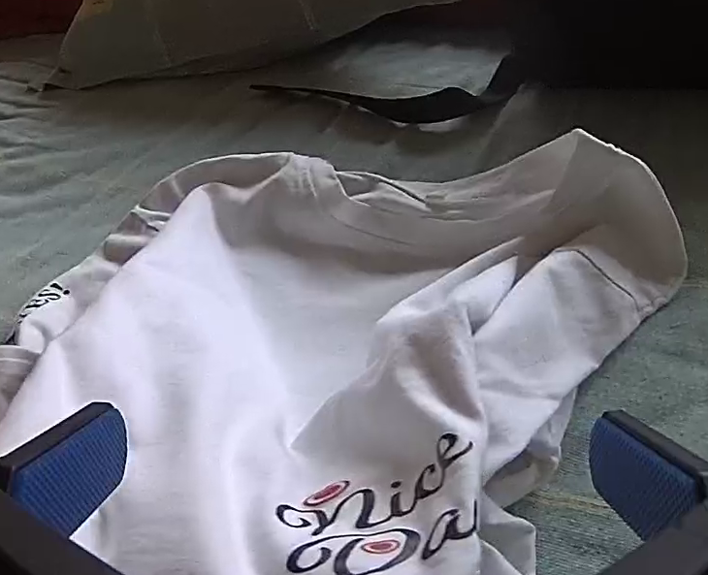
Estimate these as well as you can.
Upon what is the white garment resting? The white garment is resting on a greenish-grey cloth surface.
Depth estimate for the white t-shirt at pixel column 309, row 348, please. It's about 13.7 inches away.
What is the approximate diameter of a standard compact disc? About 12 centimetres
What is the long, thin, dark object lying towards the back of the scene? A dark strap or band
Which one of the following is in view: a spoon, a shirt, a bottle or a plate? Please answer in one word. Shirt
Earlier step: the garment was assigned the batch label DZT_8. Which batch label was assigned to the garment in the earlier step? The garment was assigned the batch label DZT_8.
